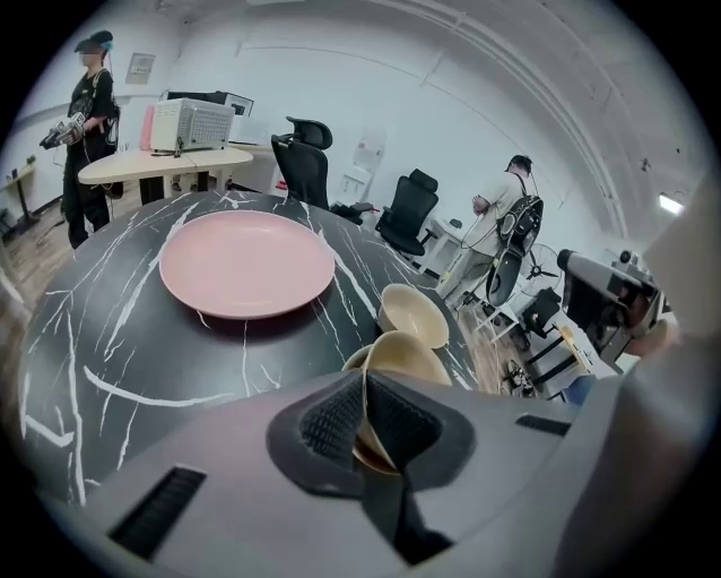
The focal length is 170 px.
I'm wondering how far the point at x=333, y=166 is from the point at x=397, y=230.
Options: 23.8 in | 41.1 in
41.1 in
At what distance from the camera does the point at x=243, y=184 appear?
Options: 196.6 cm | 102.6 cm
196.6 cm
